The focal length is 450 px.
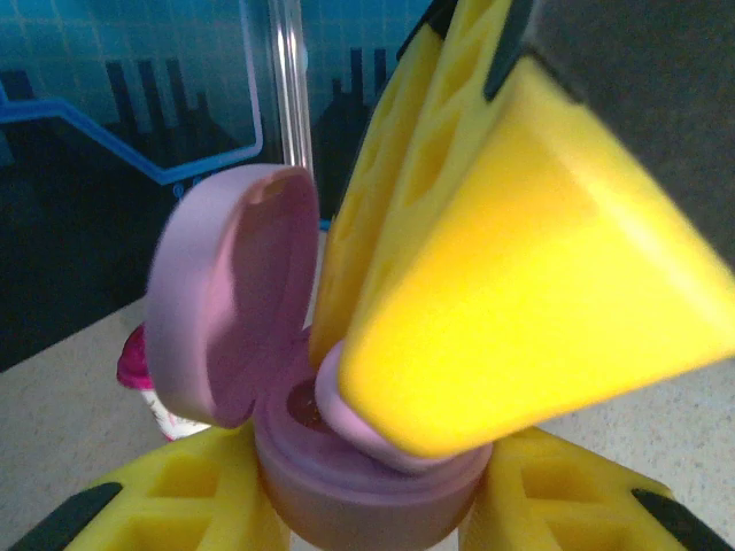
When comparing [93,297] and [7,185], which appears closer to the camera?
[7,185]

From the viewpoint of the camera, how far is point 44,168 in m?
0.48

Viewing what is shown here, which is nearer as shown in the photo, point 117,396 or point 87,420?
point 87,420

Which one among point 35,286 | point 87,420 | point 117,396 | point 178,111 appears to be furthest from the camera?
point 178,111

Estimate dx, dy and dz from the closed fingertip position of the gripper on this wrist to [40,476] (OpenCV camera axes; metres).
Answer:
(-0.264, 0.128, 0.263)

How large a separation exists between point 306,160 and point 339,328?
0.81m

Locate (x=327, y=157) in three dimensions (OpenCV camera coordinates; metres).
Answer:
(-0.073, -0.216, 0.827)

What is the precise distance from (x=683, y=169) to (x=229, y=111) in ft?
2.45

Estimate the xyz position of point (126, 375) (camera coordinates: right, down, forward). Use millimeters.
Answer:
(-169, 71, 313)

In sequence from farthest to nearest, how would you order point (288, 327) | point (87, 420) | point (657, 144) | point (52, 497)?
point (87, 420)
point (52, 497)
point (288, 327)
point (657, 144)

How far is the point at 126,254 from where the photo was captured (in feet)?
1.93

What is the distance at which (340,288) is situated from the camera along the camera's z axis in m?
0.07

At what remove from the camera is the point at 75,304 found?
537 mm

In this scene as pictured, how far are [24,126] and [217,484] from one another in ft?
1.80

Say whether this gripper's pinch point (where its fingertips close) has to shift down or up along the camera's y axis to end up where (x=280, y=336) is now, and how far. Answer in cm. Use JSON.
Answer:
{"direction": "up", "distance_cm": 2.1}

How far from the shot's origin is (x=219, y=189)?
0.06m

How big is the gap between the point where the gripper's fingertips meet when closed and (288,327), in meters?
0.03

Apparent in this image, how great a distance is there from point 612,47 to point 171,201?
676 millimetres

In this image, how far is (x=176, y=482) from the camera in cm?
6.6

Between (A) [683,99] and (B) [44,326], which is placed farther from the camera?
(B) [44,326]

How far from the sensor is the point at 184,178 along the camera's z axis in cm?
64.9

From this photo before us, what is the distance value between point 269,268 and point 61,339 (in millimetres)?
566

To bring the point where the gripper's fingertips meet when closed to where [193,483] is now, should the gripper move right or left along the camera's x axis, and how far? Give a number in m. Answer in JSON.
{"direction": "left", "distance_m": 0.028}

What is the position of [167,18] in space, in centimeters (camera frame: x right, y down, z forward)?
(-26.2, -33.4, 57.7)

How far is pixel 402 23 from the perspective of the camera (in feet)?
2.19

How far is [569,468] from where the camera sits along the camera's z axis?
0.220ft

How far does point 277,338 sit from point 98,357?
0.50m
